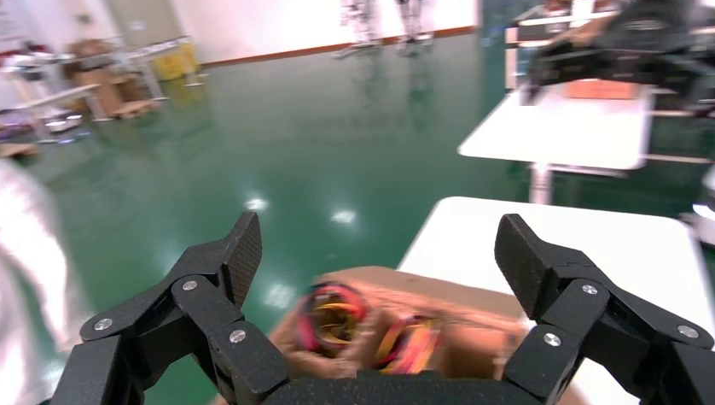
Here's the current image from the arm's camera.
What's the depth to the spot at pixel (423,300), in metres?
0.437 metres.
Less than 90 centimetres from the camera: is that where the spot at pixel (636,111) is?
No.
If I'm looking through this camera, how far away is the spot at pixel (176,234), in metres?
2.571 metres.
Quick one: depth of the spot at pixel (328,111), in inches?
164.1 inches.
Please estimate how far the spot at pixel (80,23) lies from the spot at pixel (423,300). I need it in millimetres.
8186 millimetres.
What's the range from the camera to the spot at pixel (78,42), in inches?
251.3 inches.
